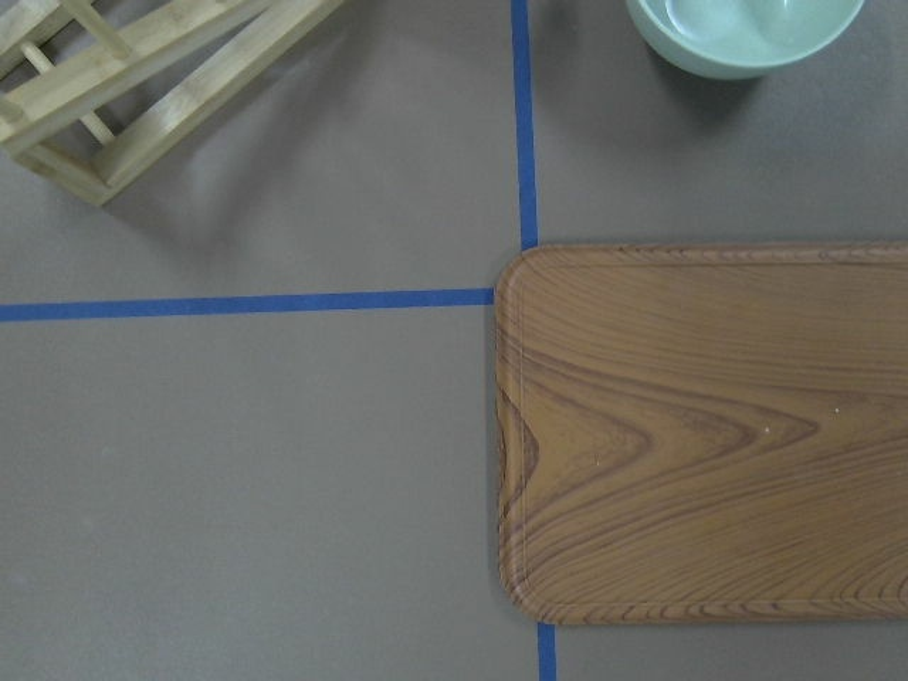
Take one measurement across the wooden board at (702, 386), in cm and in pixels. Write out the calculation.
Actual size ≈ 21.2 cm
Endpoints: (701, 247), (705, 620)
Size in pixels = √((705 − 701)² + (620 − 247)²) = 373 px
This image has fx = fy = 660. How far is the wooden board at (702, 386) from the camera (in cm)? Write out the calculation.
Depth = focal length × actual size / size in pixels = 660 × 21.2 / 373 = 37.5 cm
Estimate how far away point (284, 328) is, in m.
0.39
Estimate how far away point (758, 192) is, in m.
0.40
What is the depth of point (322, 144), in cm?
39.8
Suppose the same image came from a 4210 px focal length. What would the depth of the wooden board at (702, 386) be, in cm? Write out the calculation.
Depth = focal length × actual size / size in pixels = 4210 × 21.2 / 373 = 239.3 cm
